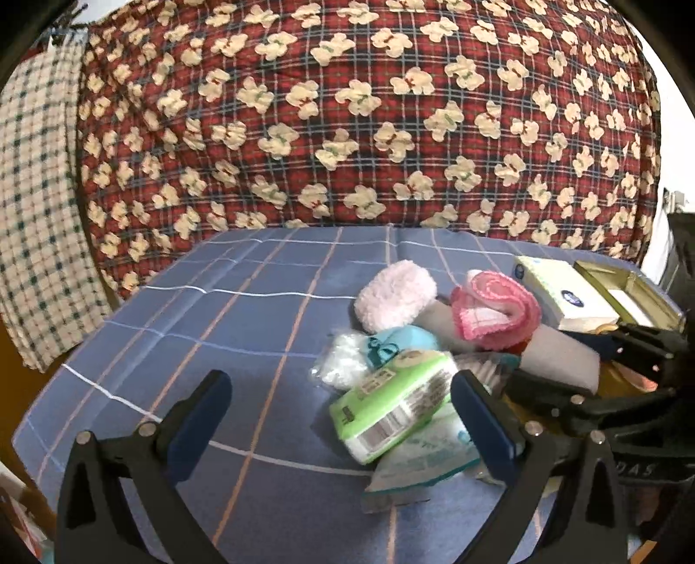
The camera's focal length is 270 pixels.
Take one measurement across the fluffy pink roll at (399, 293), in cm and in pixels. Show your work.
Actual span ~ 7.5 cm
Endpoints: (363, 328), (426, 269)
Apparent span = sqrt((426 - 363)**2 + (328 - 269)**2) = 86 px
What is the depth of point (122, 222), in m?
0.53
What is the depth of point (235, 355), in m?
0.21
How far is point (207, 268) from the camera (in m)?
0.37
